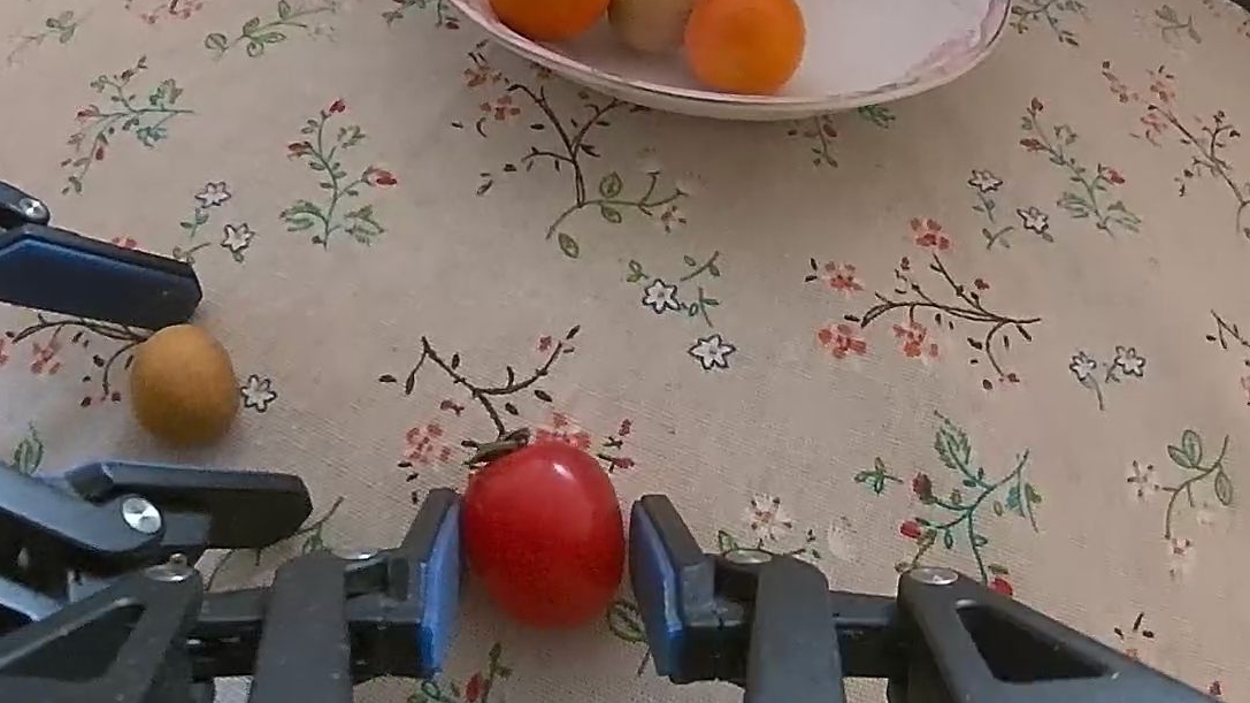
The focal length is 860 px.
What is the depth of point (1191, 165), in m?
0.219
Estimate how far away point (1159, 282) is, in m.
0.196
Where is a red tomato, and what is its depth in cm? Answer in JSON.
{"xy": [544, 536], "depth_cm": 13.0}
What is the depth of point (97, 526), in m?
0.116
